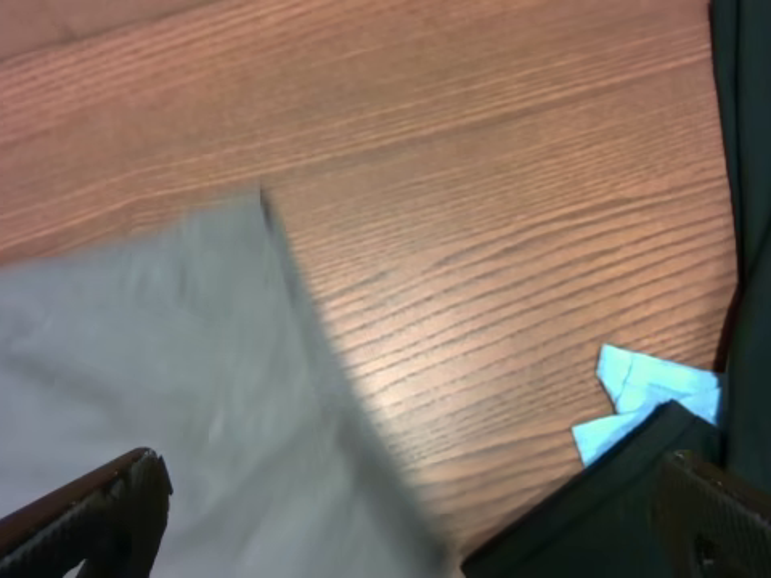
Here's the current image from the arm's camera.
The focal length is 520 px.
### How far ahead of the fingertips, along the approach axis, is the grey garment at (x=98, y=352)? Reply in plain English.
In the gripper's forward direction, the gap from the tips to the grey garment measures 0.208 m.

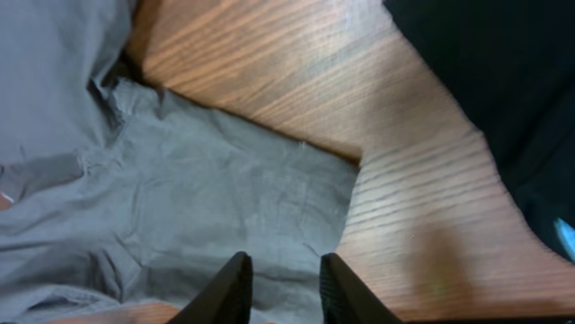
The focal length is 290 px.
### How far ahead of the fingertips, along the approach axis, is the grey garment at (x=189, y=188)? Reply in plain English.
In the gripper's forward direction, the gap from the tips to the grey garment at (x=189, y=188) measures 0.213 m.

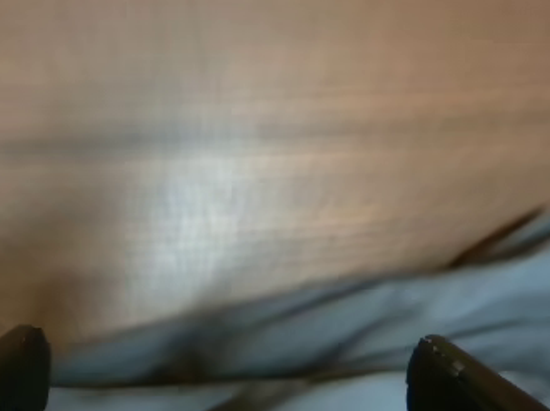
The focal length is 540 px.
### How far ahead of the fingertips, along the approach axis, is the grey garment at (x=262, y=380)? Reply in plain English.
In the gripper's forward direction, the gap from the tips to the grey garment measures 0.075 m.

